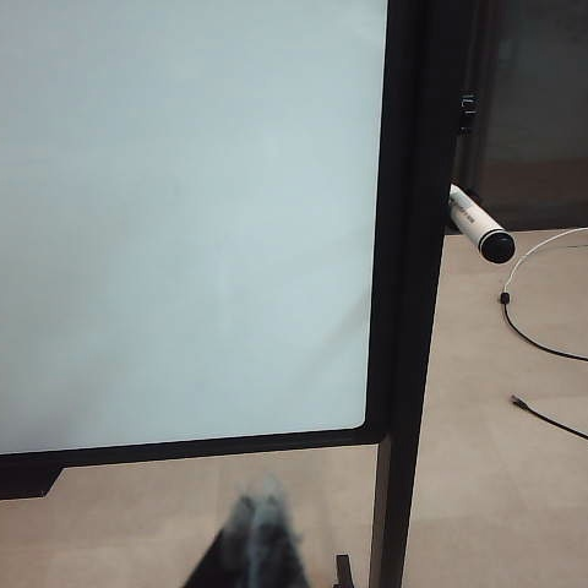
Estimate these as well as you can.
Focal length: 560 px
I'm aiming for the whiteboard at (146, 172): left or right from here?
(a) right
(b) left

(b) left

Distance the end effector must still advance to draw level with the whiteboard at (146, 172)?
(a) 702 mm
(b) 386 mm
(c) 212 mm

(c) 212 mm

